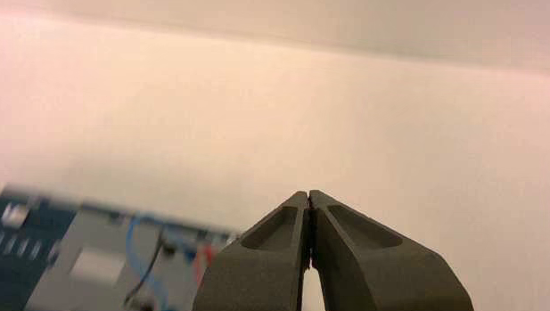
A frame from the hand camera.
The depth of the point at column 485, row 174 is 49 cm.
The point at column 263, row 20 appears at a camera distance of 62 cm.
The distance from the point at column 485, row 174 to the point at column 272, row 191 is 28 cm.
The estimated depth of the point at column 365, row 74 from the camera is 60 cm.
Measured from the camera, the point at column 406, row 204 is 48 cm away.
Measured in 3D, the distance from the point at column 493, row 195 to the point at column 365, row 74 is 26 cm.
The segment joining the point at column 406, row 204 and the point at column 342, row 127 has a length of 14 cm.
The camera sees the point at column 272, row 191 at a depth of 50 cm.
